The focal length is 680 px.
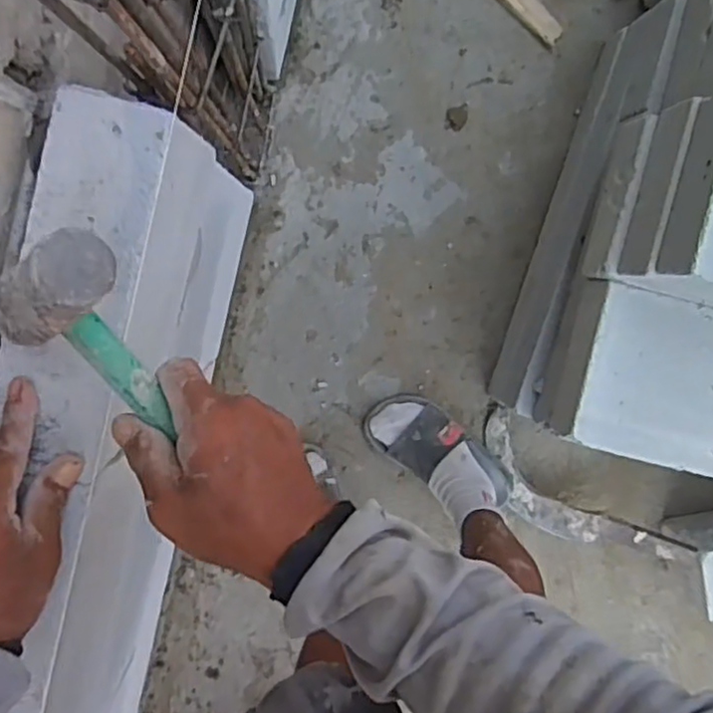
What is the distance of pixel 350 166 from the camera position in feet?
3.475

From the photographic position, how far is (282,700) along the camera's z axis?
0.724 m

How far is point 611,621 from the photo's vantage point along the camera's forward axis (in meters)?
1.183

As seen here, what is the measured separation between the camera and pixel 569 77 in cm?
106.9

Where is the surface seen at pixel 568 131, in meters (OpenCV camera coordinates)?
(0.346, -0.367, 1.067)

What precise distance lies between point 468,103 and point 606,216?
353mm

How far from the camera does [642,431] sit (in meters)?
0.820

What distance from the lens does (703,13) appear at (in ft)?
2.569

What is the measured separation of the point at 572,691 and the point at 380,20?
0.993 m

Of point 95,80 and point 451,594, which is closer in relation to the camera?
point 451,594

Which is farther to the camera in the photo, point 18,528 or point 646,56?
point 646,56

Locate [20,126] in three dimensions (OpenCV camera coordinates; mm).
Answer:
(-216, -149, 433)

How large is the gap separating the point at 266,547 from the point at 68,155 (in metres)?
0.272

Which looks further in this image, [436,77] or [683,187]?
[436,77]

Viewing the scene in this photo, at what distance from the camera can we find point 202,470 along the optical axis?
340 millimetres

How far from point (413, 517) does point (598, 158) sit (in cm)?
62.8

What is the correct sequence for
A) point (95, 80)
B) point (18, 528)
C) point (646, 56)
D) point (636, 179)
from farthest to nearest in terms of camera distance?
point (646, 56), point (636, 179), point (95, 80), point (18, 528)

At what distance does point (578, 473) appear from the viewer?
1147 millimetres

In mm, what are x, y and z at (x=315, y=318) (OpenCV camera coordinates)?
(-64, -64, 1079)

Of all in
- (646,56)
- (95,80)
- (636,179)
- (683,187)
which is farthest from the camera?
(646,56)

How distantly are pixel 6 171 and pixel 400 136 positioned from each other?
2.378ft

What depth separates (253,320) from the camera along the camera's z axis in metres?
1.075

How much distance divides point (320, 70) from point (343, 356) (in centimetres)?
45.5
